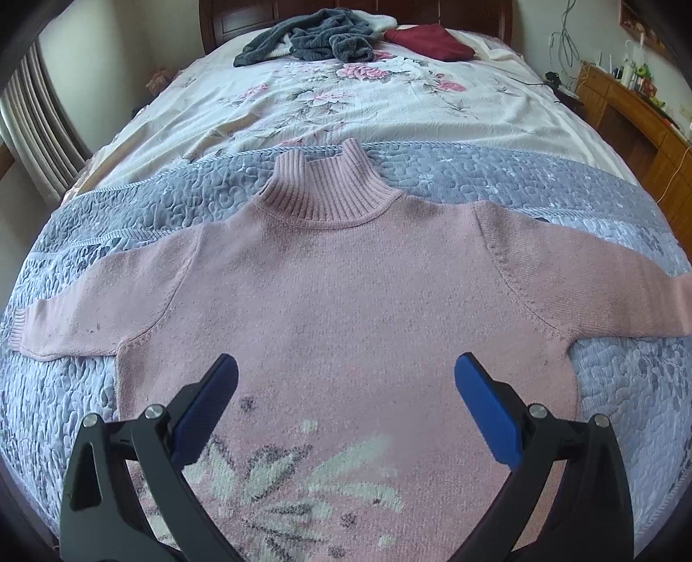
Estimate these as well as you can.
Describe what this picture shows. A pink turtleneck sweater with a leafy pattern lies spread out on a bed, with two blue-padded gripper fingers in front of it and other cloth items near the headboard.
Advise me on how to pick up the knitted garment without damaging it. Grip gently and avoid stretching the knit
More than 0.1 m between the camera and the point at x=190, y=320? Yes.
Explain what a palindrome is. A palindrome is a word or phrase that reads the same forwards and backwards.
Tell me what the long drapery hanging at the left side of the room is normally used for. Covering a window
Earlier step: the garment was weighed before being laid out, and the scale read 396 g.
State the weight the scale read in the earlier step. 396 g
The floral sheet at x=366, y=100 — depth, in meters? 0.481 m.
